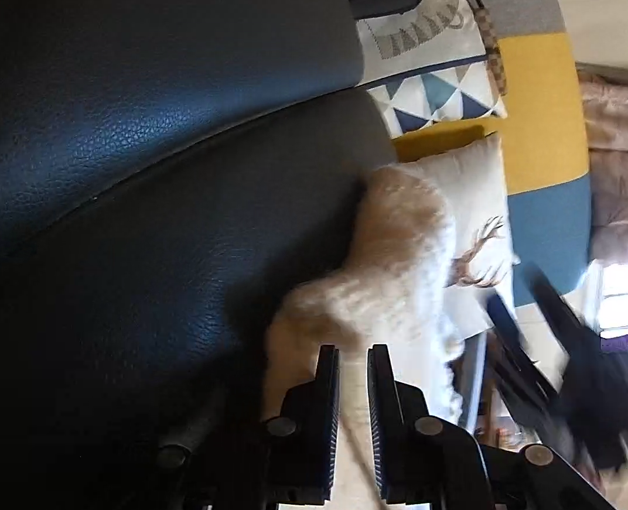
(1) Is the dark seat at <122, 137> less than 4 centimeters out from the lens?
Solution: nope
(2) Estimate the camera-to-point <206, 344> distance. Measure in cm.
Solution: 10.5 centimeters
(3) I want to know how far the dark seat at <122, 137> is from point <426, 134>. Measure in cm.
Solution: 71.1 centimeters
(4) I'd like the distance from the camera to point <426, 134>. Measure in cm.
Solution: 70.0 centimeters
